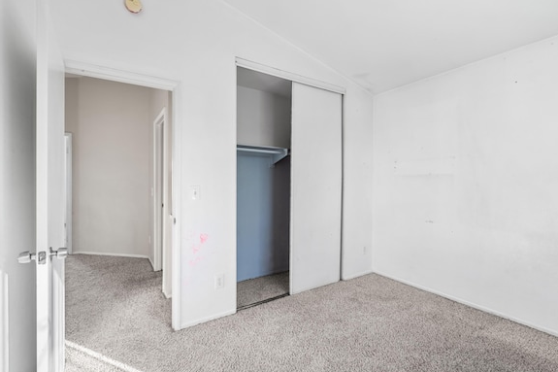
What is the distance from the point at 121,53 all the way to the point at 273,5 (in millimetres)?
1256

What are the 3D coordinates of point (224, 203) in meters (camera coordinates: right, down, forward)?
(-0.47, 0.15, 2.39)

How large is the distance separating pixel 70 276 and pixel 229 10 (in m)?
3.39

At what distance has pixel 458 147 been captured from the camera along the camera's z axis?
2.74 meters

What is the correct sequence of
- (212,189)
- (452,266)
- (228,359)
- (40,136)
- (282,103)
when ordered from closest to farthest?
(40,136), (228,359), (212,189), (452,266), (282,103)

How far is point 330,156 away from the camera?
3138mm

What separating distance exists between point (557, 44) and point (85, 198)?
563 centimetres

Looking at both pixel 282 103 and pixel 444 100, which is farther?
pixel 282 103

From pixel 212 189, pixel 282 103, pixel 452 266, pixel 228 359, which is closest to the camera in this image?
pixel 228 359

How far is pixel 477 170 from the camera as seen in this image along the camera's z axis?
8.57 ft

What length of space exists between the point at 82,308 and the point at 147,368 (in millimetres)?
1195

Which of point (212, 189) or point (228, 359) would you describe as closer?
point (228, 359)

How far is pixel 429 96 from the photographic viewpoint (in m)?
2.95

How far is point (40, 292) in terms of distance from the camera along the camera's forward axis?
112 cm

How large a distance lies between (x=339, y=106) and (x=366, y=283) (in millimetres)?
2030

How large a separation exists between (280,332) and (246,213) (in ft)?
4.82

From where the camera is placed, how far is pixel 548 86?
2.22m

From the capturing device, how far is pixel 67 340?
197 cm

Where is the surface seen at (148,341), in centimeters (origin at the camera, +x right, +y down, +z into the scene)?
(-94, 112, 200)

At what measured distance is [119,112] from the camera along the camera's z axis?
13.8 feet

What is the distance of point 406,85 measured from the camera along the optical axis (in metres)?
3.16

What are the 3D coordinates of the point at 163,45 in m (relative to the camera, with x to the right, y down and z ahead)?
(-0.87, -1.06, 2.06)
